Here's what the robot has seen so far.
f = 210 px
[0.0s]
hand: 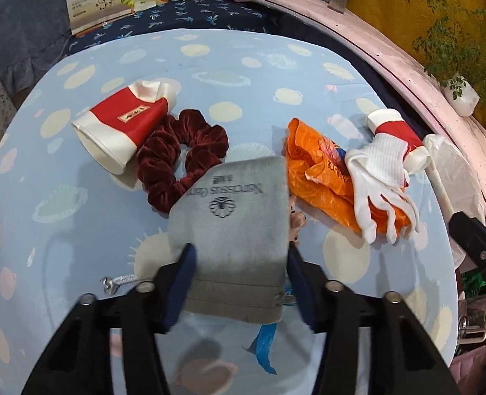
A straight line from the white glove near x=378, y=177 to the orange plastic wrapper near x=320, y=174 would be 7.2 cm long.
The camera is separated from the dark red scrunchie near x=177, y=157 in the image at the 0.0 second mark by 16.0 cm.
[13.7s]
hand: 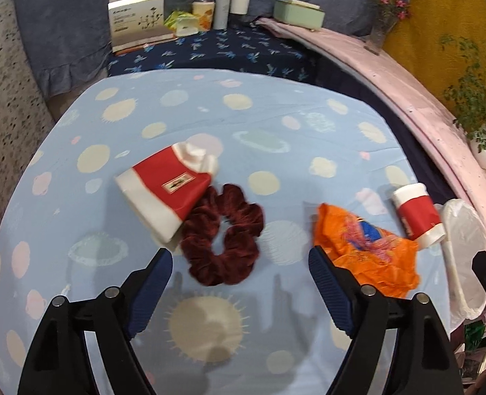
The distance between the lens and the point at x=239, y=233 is 17.2 cm.
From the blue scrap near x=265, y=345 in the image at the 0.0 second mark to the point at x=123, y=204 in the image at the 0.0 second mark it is 14.8 cm.
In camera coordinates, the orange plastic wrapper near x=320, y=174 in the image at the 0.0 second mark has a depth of 14.7 cm.
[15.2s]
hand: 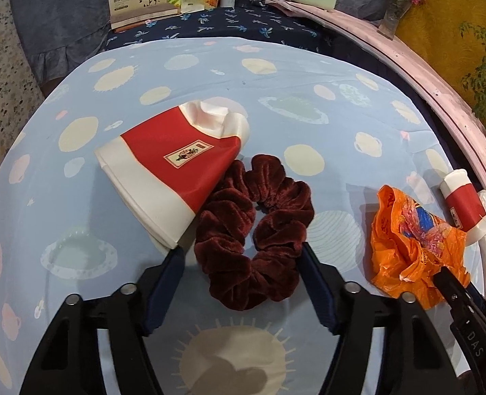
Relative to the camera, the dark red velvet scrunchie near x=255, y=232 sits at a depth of 12.1 cm.
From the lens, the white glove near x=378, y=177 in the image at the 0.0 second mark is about 16.6 cm away.
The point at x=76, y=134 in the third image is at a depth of 15.8 cm.
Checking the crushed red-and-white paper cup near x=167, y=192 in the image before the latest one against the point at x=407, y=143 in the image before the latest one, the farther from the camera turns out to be the point at x=407, y=143 in the image before the latest one.
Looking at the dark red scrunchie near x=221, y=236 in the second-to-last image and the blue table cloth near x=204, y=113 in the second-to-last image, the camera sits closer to the dark red scrunchie.
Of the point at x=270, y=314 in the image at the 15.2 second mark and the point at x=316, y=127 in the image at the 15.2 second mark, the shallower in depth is the point at x=270, y=314 in the image at the 15.2 second mark.
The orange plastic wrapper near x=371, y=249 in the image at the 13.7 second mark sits 19.5 cm from the camera.
